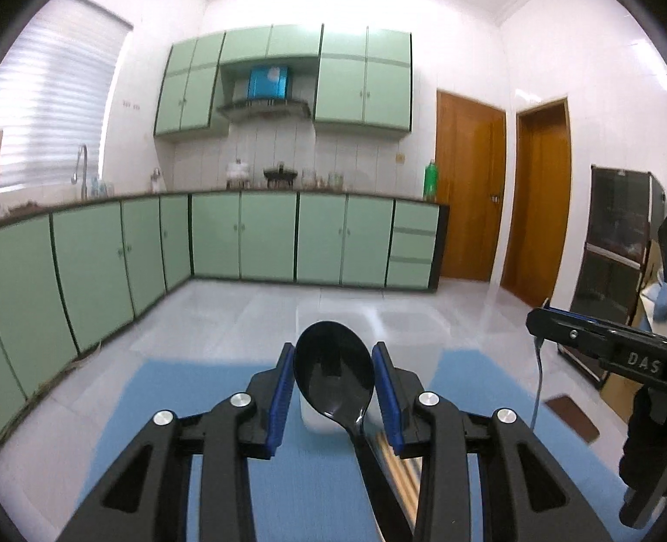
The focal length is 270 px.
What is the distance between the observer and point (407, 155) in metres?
2.305

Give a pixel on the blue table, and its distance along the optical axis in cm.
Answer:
[170, 402], 25.1 cm

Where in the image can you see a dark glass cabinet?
[615,242]

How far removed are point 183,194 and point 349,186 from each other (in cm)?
146.6

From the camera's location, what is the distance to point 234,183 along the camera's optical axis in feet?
6.857

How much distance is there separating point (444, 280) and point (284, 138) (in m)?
2.126

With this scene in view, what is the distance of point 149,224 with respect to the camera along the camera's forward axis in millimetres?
1404

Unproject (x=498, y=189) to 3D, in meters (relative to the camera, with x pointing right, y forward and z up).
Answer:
(1.774, 2.368, 0.898)

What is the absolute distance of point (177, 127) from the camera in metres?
1.810

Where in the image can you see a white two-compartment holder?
(403, 333)

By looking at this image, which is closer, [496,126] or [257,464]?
[257,464]

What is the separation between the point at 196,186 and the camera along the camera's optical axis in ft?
7.772

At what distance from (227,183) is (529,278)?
305.4 centimetres

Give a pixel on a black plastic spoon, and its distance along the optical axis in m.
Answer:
[334,372], 0.109 m

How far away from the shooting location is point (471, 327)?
1.589 meters

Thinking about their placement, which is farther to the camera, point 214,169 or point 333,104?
point 214,169

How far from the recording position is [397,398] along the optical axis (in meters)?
0.081

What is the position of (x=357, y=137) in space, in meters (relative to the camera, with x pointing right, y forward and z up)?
(0.226, 2.262, 1.251)

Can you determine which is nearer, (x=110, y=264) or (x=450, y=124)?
(x=110, y=264)

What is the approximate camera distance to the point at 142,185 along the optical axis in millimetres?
1822

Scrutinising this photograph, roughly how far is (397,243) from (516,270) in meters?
1.595
